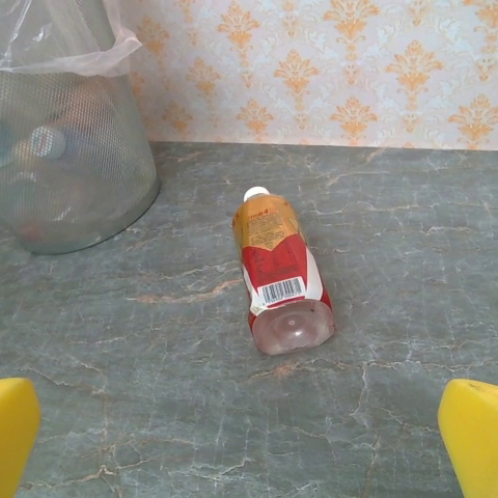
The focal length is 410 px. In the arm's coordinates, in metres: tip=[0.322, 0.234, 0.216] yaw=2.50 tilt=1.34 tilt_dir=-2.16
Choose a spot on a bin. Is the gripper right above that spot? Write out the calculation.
Bin: at (36, 134)
Where the gripper would land: below the image
Offset right in the image: about -0.215 m
Offset up in the image: about 0.329 m
Image right, in the arm's axes = (cos(yaw), sin(yaw)) = (cos(2.50), sin(2.50)) = (-0.801, 0.598)
Image up, in the arm's axes = (-sin(yaw), cos(yaw)) = (-0.598, -0.801)
Move = offset right * image right + offset up * image up = -0.215 * (-0.801, 0.598) + 0.329 * (-0.598, -0.801) = (-0.025, -0.392) m
Target = tip + move = (0.322, 0.234) + (-0.025, -0.392) = (0.297, -0.158) m
Distance to move = sqrt((-0.025)^2 + (-0.392)^2) = 0.393 m
Lined up (within 0.02 m)? 0.393 >= 0.02, so no
